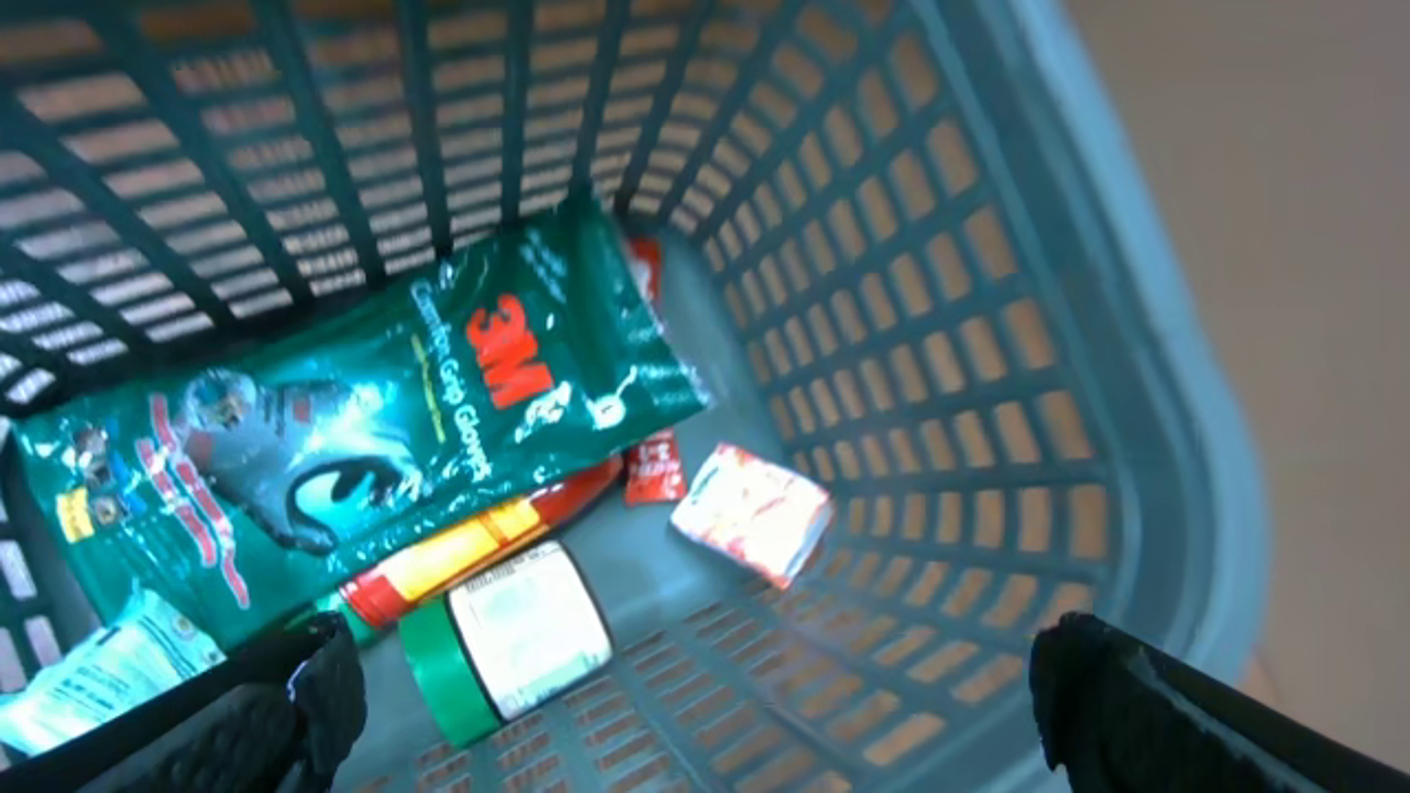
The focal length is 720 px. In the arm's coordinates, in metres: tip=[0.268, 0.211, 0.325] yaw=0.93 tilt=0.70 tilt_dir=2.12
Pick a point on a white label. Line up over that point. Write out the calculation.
White label: at (505, 639)
Going straight down, the gripper lands at: (538, 563)
Offset right in the picture ≈ -0.013 m
Offset up in the picture ≈ -0.034 m
Picture right, in the arm's axes = (cos(yaw), sin(yaw)) = (cos(0.93), sin(0.93)) = (0.598, 0.802)
Picture up, in the arm's axes = (-sin(yaw), cos(yaw)) = (-0.802, 0.598)
Move = offset right × picture right + offset up × picture up = -0.013 × (0.598, 0.802) + (-0.034) × (-0.802, 0.598) = (0.019, -0.031) m
Goal = tip + move = (0.268, 0.211) + (0.019, -0.031) = (0.287, 0.180) m
Distance to move = √(0.019² + (-0.031)²) = 0.036 m
Lined up to begin with (within 0.02 m)? 0.036 ≥ 0.02, so no
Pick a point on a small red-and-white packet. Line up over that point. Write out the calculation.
Small red-and-white packet: at (750, 512)
Going straight down, the gripper lands at: (538, 563)
Offset right in the picture ≈ 0.110 m
Offset up in the picture ≈ 0.028 m
Picture right, in the arm's axes = (cos(yaw), sin(yaw)) = (cos(0.93), sin(0.93)) = (0.598, 0.802)
Picture up, in the arm's axes = (-sin(yaw), cos(yaw)) = (-0.802, 0.598)
Move = offset right × picture right + offset up × picture up = 0.110 × (0.598, 0.802) + 0.028 × (-0.802, 0.598) = (0.043, 0.105) m
Goal = tip + move = (0.268, 0.211) + (0.043, 0.105) = (0.311, 0.316) m
Distance to move = √(0.043² + 0.105²) = 0.113 m
Lined up to begin with (within 0.02 m)? 0.113 ≥ 0.02, so no
